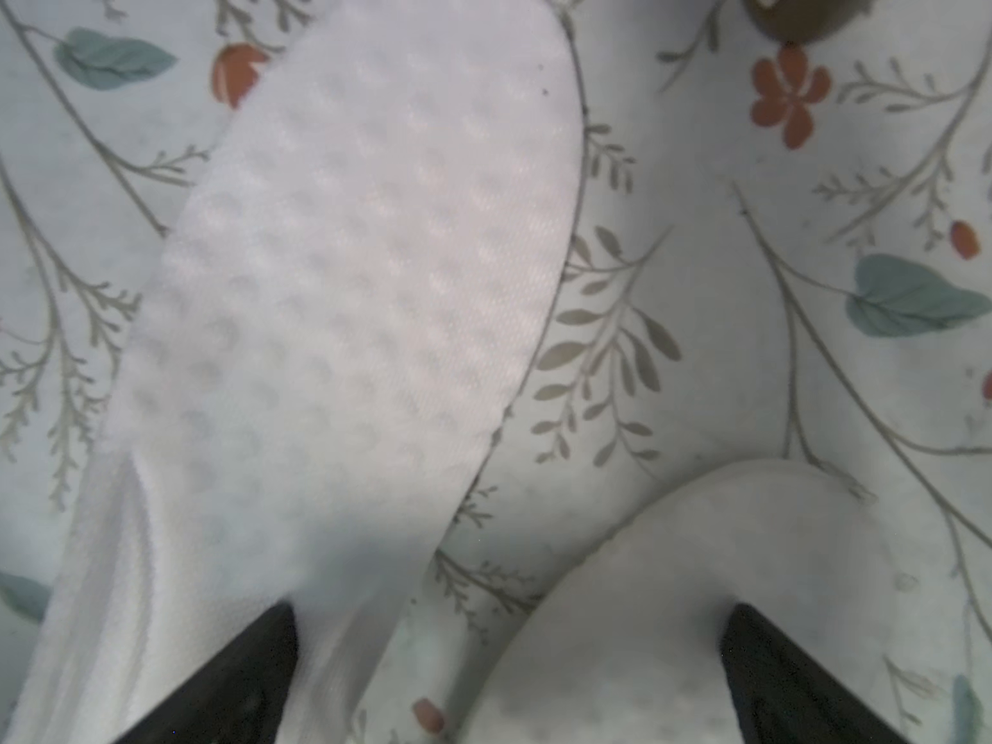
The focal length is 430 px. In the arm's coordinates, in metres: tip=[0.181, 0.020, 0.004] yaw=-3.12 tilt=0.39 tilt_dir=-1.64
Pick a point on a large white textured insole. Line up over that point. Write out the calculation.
Large white textured insole: pixel (349, 297)
Spot straight below the gripper: (509, 628)
Error right in the image ≈ -0.033 m
Error up in the image ≈ 0.068 m
Image right, in the arm's axes = (cos(yaw), sin(yaw)) = (cos(-3.12), sin(-3.12)) = (-1.000, -0.022)
Image up, in the arm's axes = (-sin(yaw), cos(yaw)) = (0.022, -1.000)
Move = error right · image right + error up · image up = -0.033 · (-1.000, -0.022) + 0.068 · (0.022, -1.000) = (0.034, -0.067) m
Target = tip + move = (0.181, 0.020) + (0.034, -0.067) = (0.215, -0.047) m
Length of the move = √(0.034² + (-0.067)²) = 0.075 m
Already lined up (within 0.02 m)? 0.075 ≥ 0.02, so no
